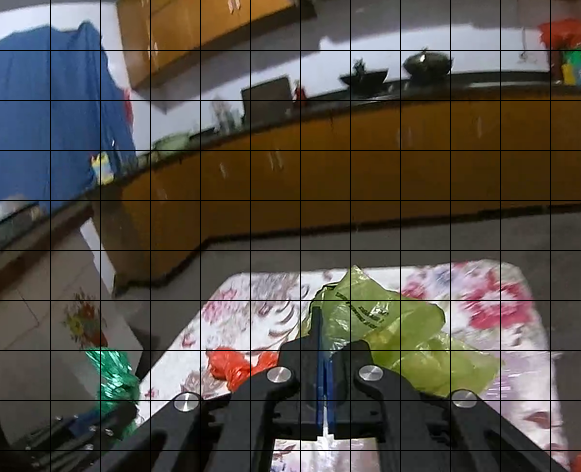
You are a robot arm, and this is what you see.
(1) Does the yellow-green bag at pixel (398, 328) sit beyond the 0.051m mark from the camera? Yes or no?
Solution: Yes.
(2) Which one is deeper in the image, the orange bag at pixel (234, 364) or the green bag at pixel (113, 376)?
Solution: orange bag
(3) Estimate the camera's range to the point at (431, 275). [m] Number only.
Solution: 0.428
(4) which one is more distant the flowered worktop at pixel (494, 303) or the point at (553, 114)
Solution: point at (553, 114)
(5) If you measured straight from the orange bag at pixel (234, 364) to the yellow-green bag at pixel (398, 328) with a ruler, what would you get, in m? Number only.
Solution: 0.289
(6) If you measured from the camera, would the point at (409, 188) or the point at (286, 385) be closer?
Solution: point at (286, 385)
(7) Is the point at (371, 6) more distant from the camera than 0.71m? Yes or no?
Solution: Yes.
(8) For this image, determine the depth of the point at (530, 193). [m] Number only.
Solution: 1.245
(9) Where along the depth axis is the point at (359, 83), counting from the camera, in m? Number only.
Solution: 1.543
